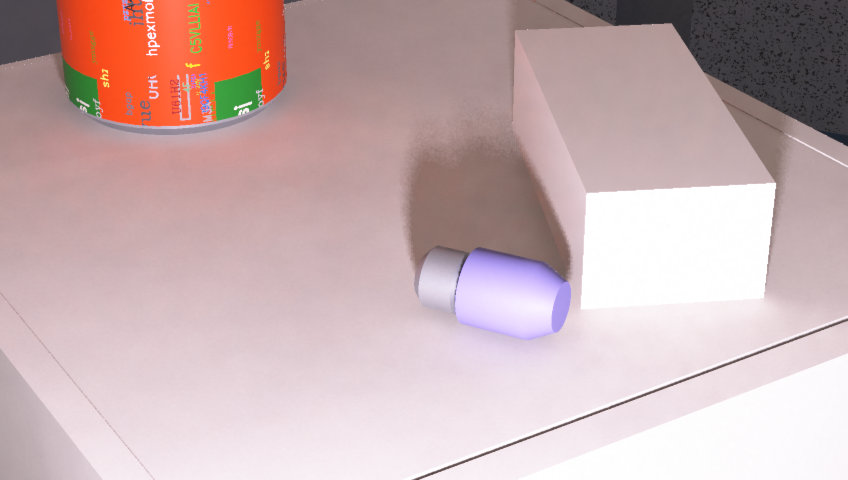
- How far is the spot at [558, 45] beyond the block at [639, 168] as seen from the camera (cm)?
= 7.6
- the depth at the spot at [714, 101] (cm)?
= 51.0
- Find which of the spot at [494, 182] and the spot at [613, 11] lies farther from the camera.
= spot at [613, 11]
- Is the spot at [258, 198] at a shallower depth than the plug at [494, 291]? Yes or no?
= no
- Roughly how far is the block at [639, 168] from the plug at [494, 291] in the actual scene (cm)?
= 5.4
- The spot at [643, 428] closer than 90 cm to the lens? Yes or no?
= yes
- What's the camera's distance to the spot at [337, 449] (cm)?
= 41.9
